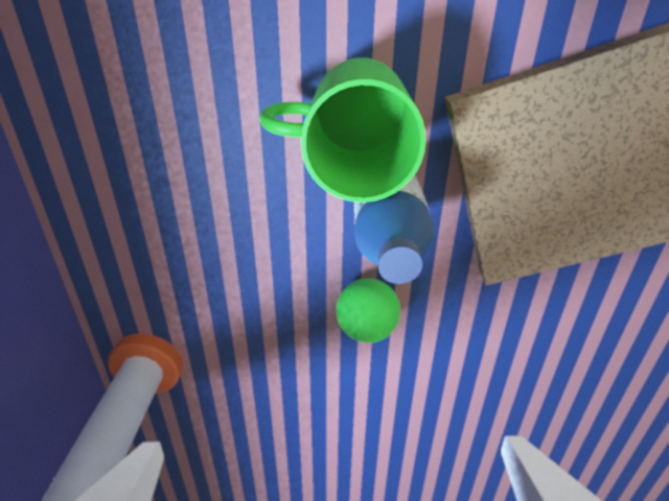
**Question:** When you look at this photo, can you tell me which of the two, the spot at pixel (405, 271) or the box at (567, 158), is positioned farther away from the camera that took it?
**Answer:** box at (567, 158)

**Question:** quick q: the bottle at (395, 232) farther from cam than the mug at (356, 130)?
**Answer:** no

**Question:** what depth is the ball at (368, 310) at
In cm, please.
**Answer:** 42.3

**Question:** Not the pixel distance, the real one: how far is the spot at pixel (383, 27) from the spot at pixel (373, 195) (cm)?
**Answer:** 15.1

**Question:** Camera distance of the spot at pixel (373, 195) (cm)?
**Answer:** 30.5

**Question:** the depth at the spot at pixel (663, 405) (cm)?
**Answer:** 56.6

**Question:** Is the spot at pixel (582, 79) nearer the camera than the spot at pixel (600, 292), or is it the reverse?
**Answer:** spot at pixel (582, 79)

**Question:** Checking: how far is the spot at pixel (383, 27) from my camera right now (cm)?
**Answer:** 34.8

